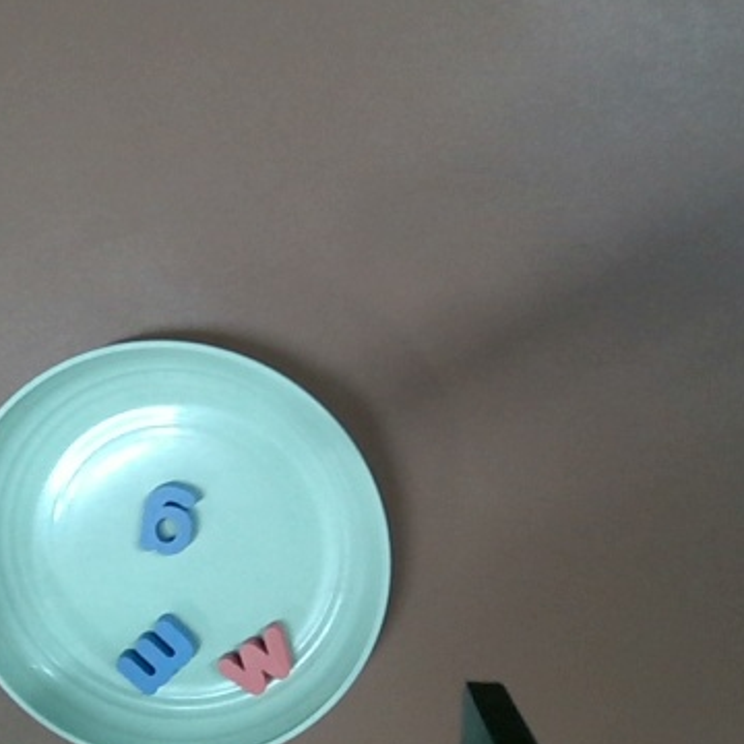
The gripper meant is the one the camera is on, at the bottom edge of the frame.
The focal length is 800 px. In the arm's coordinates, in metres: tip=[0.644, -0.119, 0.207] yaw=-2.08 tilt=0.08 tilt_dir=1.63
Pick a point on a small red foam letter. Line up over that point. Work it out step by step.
Small red foam letter: pixel (261, 658)
Where the gripper would land: (288, 494)
Error right in the image ≈ -0.015 m
Error up in the image ≈ -0.078 m
Image right, in the arm's axes = (cos(yaw), sin(yaw)) = (cos(-2.08), sin(-2.08)) = (-0.487, -0.873)
Image up, in the arm's axes = (-sin(yaw), cos(yaw)) = (0.873, -0.487)
Move = error right × image right + error up × image up = -0.015 × (-0.487, -0.873) + (-0.078) × (0.873, -0.487) = (-0.061, 0.051) m
New position = tip + move = (0.644, -0.119) + (-0.061, 0.051) = (0.583, -0.068) m
Length of the move = √((-0.061)² + 0.051²) = 0.080 m
Lined up to begin with (within 0.02 m)? 0.080 ≥ 0.02, so no
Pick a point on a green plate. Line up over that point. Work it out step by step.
Green plate: pixel (58, 583)
Where the gripper would land: (288, 494)
Error right in the image ≈ -0.112 m
Error up in the image ≈ -0.044 m
Image right, in the arm's axes = (cos(yaw), sin(yaw)) = (cos(-2.08), sin(-2.08)) = (-0.487, -0.873)
Image up, in the arm's axes = (-sin(yaw), cos(yaw)) = (0.873, -0.487)
Move = error right × image right + error up × image up = -0.112 × (-0.487, -0.873) + (-0.044) × (0.873, -0.487) = (0.016, 0.119) m
New position = tip + move = (0.644, -0.119) + (0.016, 0.119) = (0.660, 0.000) m
Length of the move = √(0.016² + 0.119²) = 0.120 m
Lined up to begin with (within 0.02 m)? 0.120 ≥ 0.02, so no
